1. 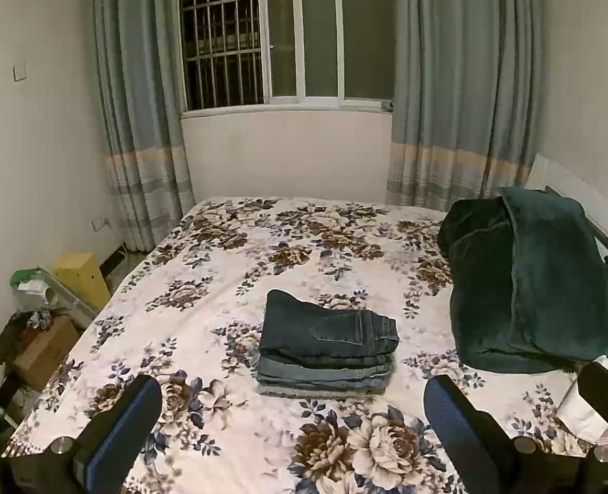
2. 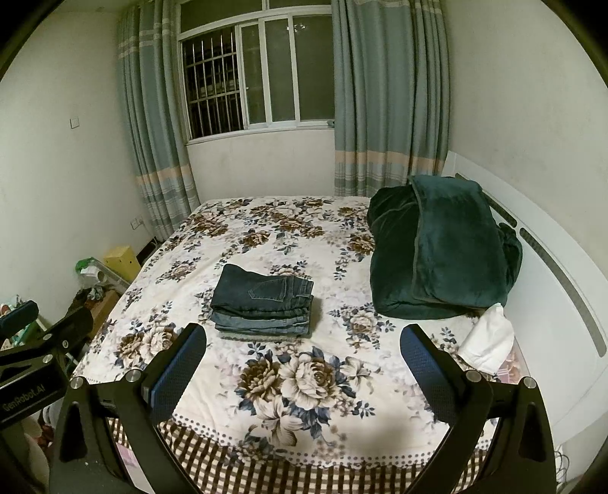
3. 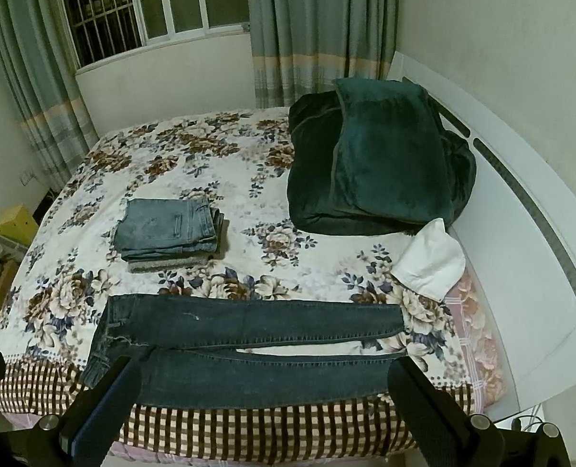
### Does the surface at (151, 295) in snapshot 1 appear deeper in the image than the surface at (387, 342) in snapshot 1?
yes

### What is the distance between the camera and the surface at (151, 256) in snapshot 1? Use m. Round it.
1.4 metres

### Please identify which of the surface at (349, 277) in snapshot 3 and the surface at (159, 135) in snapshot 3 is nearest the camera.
the surface at (349, 277) in snapshot 3

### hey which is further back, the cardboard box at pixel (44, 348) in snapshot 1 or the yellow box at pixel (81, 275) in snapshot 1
the yellow box

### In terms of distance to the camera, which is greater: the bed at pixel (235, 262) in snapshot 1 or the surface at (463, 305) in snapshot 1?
the bed at pixel (235, 262) in snapshot 1

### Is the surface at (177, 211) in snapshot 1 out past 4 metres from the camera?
no

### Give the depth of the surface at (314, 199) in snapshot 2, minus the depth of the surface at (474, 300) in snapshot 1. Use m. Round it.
0.8 metres

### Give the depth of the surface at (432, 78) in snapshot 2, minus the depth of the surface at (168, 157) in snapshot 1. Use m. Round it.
-0.8 metres

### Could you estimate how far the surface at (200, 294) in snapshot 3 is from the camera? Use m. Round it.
0.8 metres

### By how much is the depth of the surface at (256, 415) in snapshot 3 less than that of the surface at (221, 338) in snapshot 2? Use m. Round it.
0.2 metres

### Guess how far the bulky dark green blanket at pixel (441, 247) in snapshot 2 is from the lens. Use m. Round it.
0.8 metres

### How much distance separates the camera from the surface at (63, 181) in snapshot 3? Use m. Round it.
2.0 metres

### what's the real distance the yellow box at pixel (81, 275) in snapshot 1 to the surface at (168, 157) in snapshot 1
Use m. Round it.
0.9 metres

